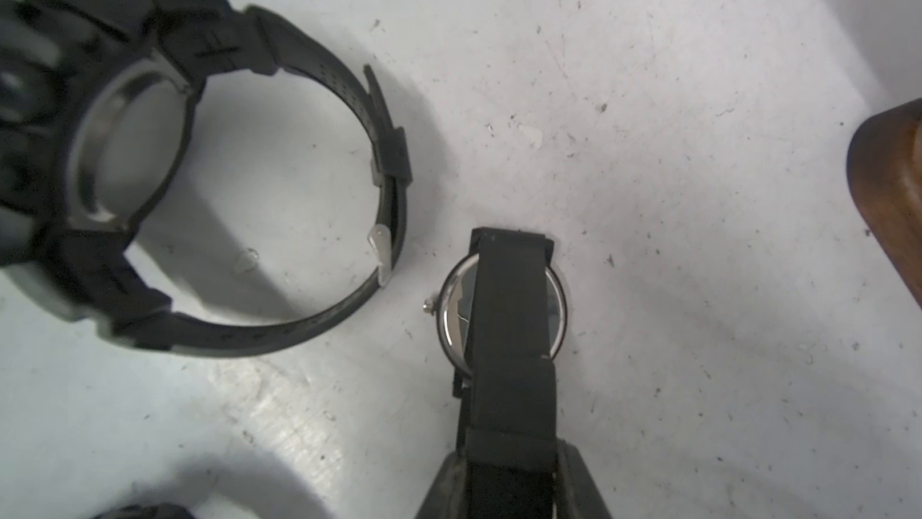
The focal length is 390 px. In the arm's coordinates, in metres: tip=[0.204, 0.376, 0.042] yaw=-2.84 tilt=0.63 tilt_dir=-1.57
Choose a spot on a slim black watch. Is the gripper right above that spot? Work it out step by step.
Slim black watch: pixel (100, 54)
Spot straight below the gripper: (511, 472)
Offset right in the image ≈ -0.079 m
Offset up in the image ≈ 0.078 m
Image right, in the arm's axes = (cos(yaw), sin(yaw)) = (cos(-2.84), sin(-2.84)) = (-0.955, -0.297)
Image up, in the arm's axes = (-sin(yaw), cos(yaw)) = (0.297, -0.955)
Move = offset right × image right + offset up × image up = -0.079 × (-0.955, -0.297) + 0.078 × (0.297, -0.955) = (0.099, -0.051) m
New position = tip + move = (0.204, 0.376) + (0.099, -0.051) = (0.303, 0.325) m
Length of the move = √(0.099² + (-0.051)²) = 0.111 m
Lined up (within 0.02 m)? 0.111 ≥ 0.02, so no
